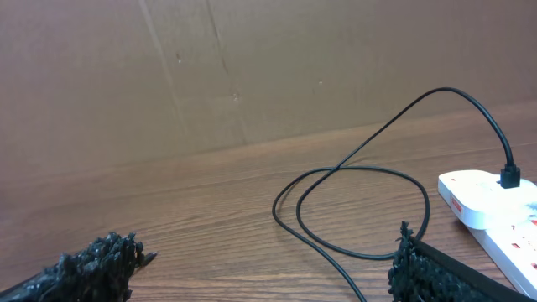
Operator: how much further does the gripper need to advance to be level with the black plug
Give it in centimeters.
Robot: 15 cm
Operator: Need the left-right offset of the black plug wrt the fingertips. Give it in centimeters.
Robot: right by 23 cm
